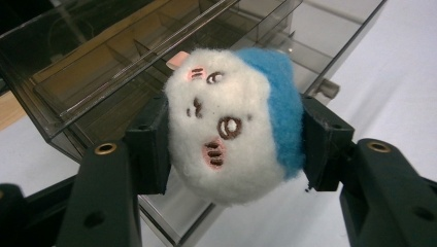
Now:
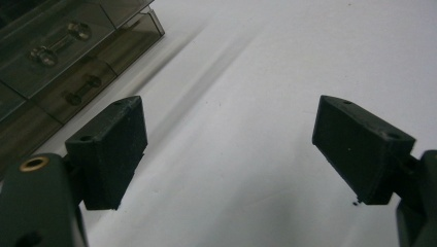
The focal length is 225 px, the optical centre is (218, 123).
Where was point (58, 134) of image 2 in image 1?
hidden
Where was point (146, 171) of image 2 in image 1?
[321, 212]
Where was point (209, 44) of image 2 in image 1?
[345, 82]
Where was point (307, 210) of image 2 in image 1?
out of view
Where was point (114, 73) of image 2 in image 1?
hidden
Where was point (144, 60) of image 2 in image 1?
hidden
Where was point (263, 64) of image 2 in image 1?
[413, 123]
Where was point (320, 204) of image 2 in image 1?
out of view
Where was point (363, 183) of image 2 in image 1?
on the gripper
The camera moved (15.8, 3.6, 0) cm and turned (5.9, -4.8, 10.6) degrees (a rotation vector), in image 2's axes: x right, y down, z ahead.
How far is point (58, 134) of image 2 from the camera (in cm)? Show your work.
Match in image 1: hidden, so can't triangulate
Depth by eye ≈ 21.2 cm
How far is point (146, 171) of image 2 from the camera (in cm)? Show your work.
Match in image 1: (321, 212)
Lens distortion: small
With the camera's turn undone = (321, 212) rotated by (-5.9, 4.8, -10.6) degrees = (369, 220)
Disparity in x = 369 - 146 = 223 px
Pixels from centre = 369 - 218 = 151 px
Depth = (focal length · move right - pixels from centre · move ahead) / disparity = (225 · 15.8 - 151 · 0) / 223 = (3555 - 0) / 223 = 3555 / 223 = 15.9 cm
